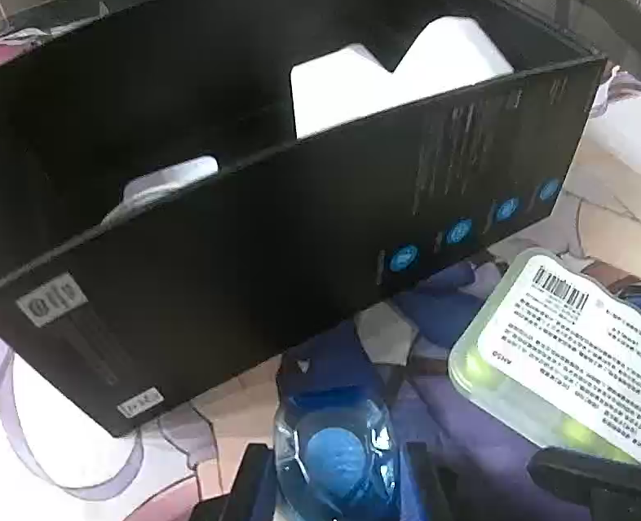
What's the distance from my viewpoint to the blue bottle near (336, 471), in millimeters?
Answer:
113 mm
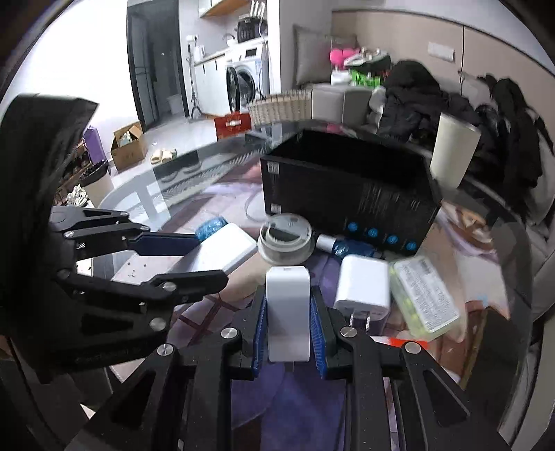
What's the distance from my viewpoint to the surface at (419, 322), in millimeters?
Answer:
137 mm
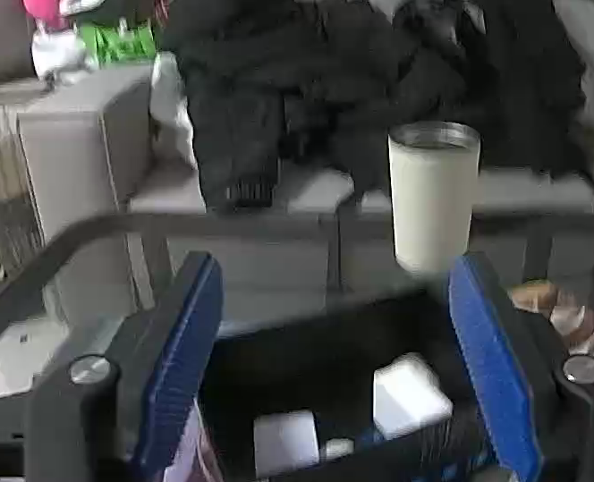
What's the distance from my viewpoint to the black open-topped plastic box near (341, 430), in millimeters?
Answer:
355 mm
